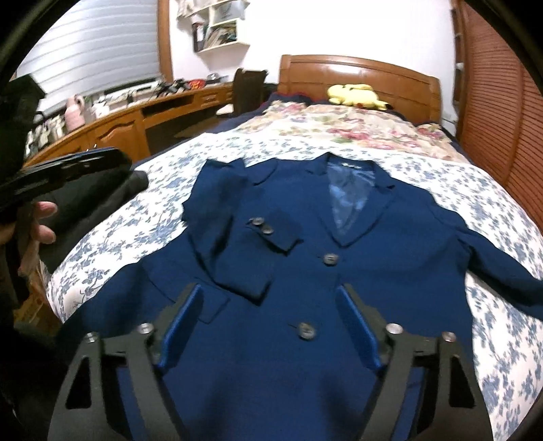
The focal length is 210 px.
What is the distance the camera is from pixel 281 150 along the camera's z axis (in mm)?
645

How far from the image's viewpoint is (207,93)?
4.506 ft

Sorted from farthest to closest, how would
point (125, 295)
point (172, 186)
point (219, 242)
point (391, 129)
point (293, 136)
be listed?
point (391, 129), point (293, 136), point (172, 186), point (219, 242), point (125, 295)

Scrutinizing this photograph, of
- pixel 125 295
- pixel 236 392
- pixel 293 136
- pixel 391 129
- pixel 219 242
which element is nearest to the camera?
pixel 236 392

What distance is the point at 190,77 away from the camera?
5.146ft

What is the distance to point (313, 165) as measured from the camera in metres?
0.515

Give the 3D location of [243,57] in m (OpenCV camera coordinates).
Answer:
(-0.267, -1.753, 1.537)

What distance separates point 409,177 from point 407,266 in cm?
36.6

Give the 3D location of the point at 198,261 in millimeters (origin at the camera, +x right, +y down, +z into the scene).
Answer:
(-99, 36, 278)

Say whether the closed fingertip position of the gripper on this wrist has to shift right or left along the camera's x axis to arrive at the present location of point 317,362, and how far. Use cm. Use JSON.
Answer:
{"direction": "right", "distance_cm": 4.2}

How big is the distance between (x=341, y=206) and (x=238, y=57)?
83.51 inches

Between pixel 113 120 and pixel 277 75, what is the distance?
1485 mm

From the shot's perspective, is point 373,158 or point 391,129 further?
point 391,129

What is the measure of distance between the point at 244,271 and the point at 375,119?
1361 mm

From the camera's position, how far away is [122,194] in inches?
16.11

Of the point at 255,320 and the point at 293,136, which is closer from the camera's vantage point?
the point at 255,320

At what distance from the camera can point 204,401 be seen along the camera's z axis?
0.139 meters

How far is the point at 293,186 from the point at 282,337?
1.067ft

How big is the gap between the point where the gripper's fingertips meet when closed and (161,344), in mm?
79

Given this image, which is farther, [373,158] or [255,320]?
[373,158]

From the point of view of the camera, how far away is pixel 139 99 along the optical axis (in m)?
1.133

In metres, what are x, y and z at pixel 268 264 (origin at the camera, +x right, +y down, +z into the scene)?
(-0.003, 0.038, 0.274)

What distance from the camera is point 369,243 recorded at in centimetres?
30.3

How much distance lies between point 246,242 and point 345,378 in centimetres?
22.0

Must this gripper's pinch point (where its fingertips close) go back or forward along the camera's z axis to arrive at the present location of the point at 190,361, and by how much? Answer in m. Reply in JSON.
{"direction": "forward", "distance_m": 0.041}

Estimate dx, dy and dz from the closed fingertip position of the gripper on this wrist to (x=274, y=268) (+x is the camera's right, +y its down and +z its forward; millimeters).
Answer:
(3, 6, 140)

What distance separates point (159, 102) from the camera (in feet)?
3.453
